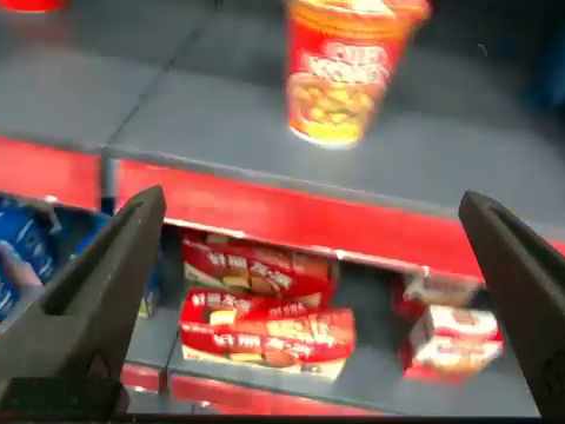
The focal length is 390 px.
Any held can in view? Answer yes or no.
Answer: no
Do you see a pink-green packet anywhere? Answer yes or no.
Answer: no
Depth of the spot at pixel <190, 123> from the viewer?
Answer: 300 mm
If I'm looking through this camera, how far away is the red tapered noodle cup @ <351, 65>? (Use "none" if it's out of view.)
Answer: 245 mm
